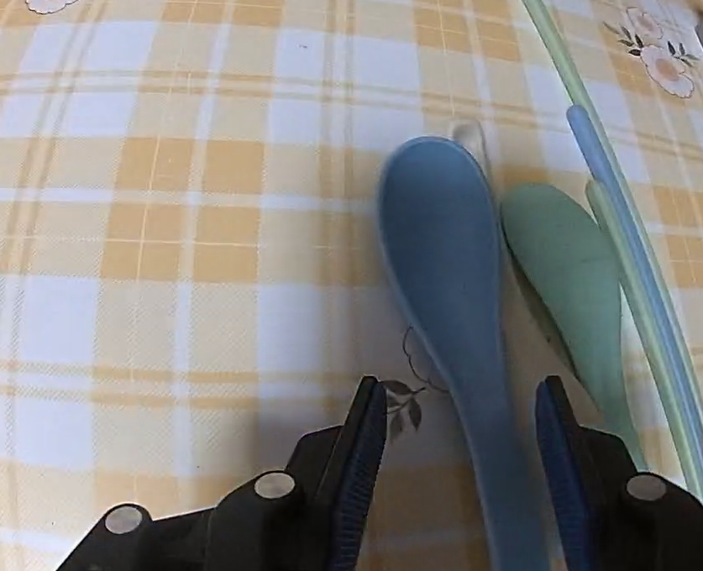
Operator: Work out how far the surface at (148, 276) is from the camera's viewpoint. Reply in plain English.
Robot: The camera is 144 millimetres from the surface at (148, 276).
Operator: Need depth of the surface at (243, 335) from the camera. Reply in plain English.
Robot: It's about 145 millimetres away.
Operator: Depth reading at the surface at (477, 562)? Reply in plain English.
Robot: Somewhere near 133 millimetres.
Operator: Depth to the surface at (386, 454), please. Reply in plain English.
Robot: Somewhere near 141 millimetres.
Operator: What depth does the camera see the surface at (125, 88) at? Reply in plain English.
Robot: It's 162 millimetres away.
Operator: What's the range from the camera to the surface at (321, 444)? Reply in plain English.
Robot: Somewhere near 95 millimetres.
